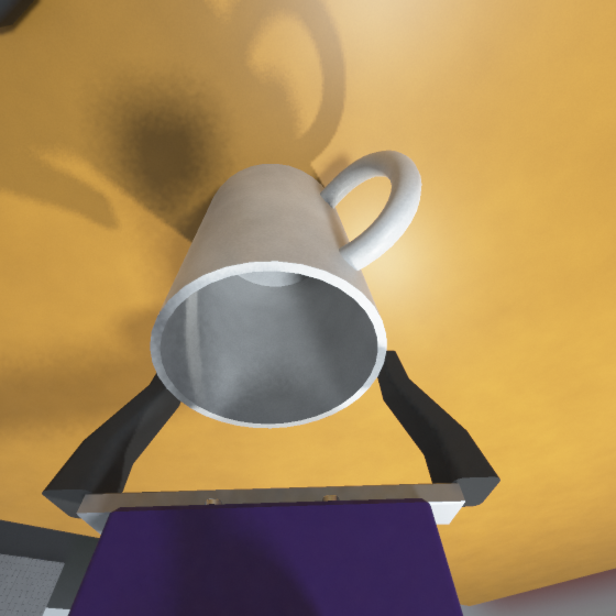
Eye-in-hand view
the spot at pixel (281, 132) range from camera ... 16.2 cm
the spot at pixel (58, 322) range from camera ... 22.2 cm
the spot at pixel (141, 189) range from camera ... 17.3 cm
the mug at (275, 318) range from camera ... 18.6 cm
